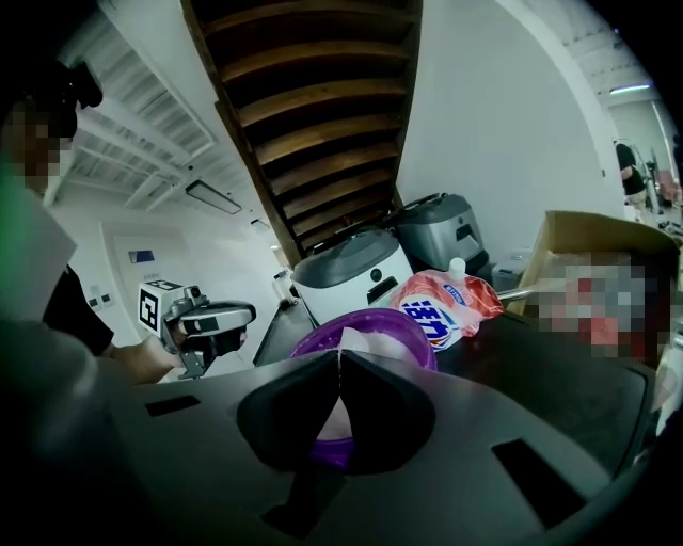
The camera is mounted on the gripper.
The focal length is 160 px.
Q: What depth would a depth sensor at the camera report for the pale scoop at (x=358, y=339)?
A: approx. 13.5cm
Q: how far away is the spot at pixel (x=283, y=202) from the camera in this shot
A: approx. 133.1cm
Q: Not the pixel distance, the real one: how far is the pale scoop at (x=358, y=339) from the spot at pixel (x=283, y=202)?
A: approx. 146.6cm
